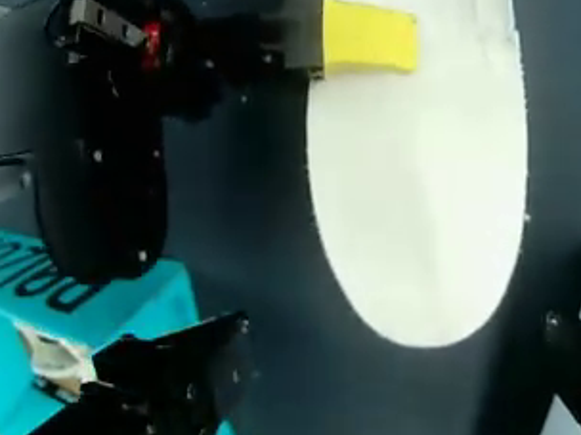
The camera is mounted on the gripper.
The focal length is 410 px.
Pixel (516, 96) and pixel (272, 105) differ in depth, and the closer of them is pixel (516, 96).
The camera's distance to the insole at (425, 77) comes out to 5.3in.
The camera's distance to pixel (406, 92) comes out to 5.4in.
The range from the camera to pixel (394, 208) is 5.6in.
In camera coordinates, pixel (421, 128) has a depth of 5.4in.
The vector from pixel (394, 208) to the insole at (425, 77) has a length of 2.0in.
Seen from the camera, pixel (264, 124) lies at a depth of 13.2in.
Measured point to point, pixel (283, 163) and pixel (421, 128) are 8.2in apart.
